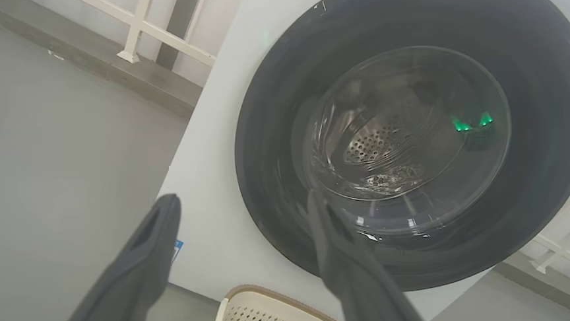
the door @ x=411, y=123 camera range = 19.9 in
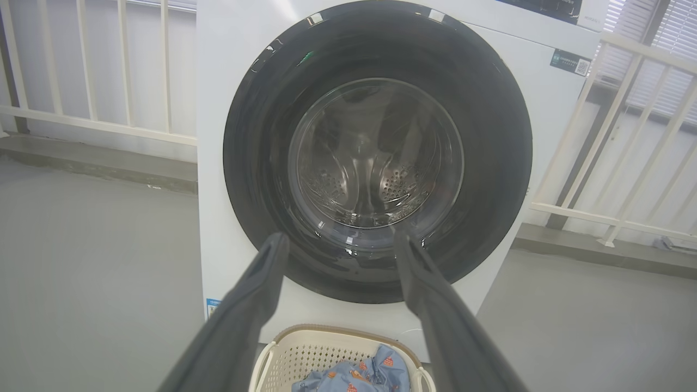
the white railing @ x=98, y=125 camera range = 46.2 in
